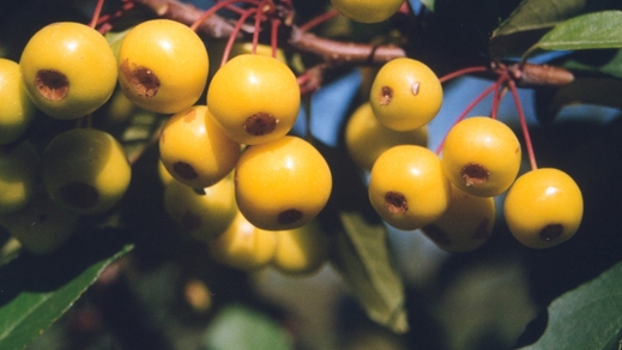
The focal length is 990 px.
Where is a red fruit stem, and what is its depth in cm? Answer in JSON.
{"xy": [523, 124], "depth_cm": 13.5}
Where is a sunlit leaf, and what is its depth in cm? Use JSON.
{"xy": [608, 31], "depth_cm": 12.6}
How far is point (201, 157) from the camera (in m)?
0.12
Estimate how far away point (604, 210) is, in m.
0.15
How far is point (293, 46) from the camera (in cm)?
14.9
